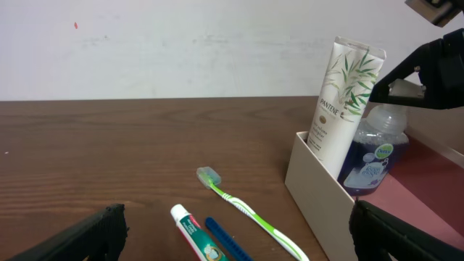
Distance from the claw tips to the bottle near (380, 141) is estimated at 27 cm.
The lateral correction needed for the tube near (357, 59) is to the right.
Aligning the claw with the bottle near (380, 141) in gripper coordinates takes 18 cm right and 7 cm down.
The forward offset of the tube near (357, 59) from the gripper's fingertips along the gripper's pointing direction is 17 cm.
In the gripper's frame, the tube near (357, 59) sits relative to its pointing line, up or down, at 4 cm up.
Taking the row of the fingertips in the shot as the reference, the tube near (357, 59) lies above it.
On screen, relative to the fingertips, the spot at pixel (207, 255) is lower.
